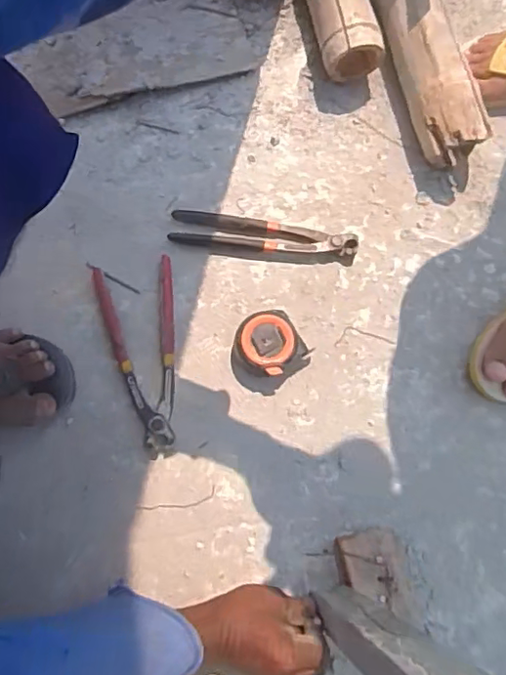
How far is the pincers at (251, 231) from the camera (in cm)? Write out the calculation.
Opposite edges: (173, 223), (358, 247)
True span across the view ~ 22.5 cm
Apparent span = sqrt((358 - 173)**2 + (247 - 223)**2) = 187 px
Focal length ~ 570 px
Distance = focal length * true span / apparent span = 570 * 22.5 / 187 = 68.6 cm
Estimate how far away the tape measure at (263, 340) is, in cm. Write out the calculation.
Opposite edges: (233, 344), (301, 344)
True span across the view ~ 7.5 cm
Apparent span = 301 - 233 = 68 px
Distance = focal length * true span / apparent span = 570 * 7.5 / 68 = 62.9 cm
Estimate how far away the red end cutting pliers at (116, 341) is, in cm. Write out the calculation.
Opposite edges: (166, 255), (154, 456)
True span across the view ~ 22.4 cm
Apparent span = sqrt((166 - 154)**2 + (456 - 255)**2) = 201 px
Distance = focal length * true span / apparent span = 570 * 22.4 / 201 = 63.5 cm
